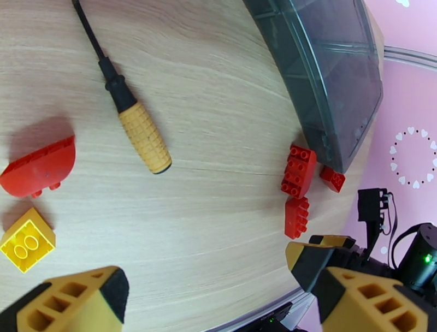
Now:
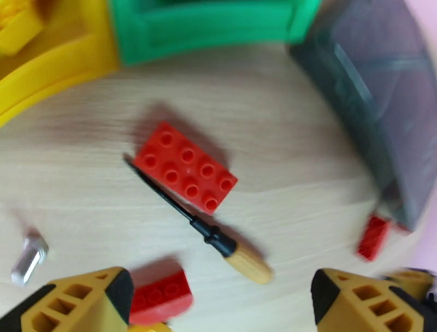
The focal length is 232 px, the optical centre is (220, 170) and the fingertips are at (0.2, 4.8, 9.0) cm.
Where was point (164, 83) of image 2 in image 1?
out of view
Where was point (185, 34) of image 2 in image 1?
out of view
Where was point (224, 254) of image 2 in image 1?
[119, 108]
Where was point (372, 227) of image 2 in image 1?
[295, 157]
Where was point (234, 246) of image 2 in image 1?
[134, 102]
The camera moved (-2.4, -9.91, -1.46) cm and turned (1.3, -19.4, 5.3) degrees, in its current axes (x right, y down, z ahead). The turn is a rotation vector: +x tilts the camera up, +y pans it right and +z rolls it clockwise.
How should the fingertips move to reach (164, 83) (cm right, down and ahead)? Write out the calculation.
In image 1: out of view, so can't triangulate
Estimated depth ~ 14.3 cm
Right of the camera ~ -3.7 cm
Down from the camera ~ -5.8 cm
Offset = (right, down, depth) - fingertips = (-3.7, -5.8, 14.3) - (0.2, 4.8, 9.0) = (-3.9, -10.6, 5.3) cm
Between the fingers? no
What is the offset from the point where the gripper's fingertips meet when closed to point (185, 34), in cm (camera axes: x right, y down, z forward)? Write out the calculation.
In image 1: out of view, so can't triangulate
Estimated depth ~ 10.2 cm
Right of the camera ~ -1.8 cm
Down from the camera ~ -7.0 cm
Offset = (right, down, depth) - fingertips = (-1.8, -7.0, 10.2) - (0.2, 4.8, 9.0) = (-2.0, -11.8, 1.2) cm
Between the fingers? no
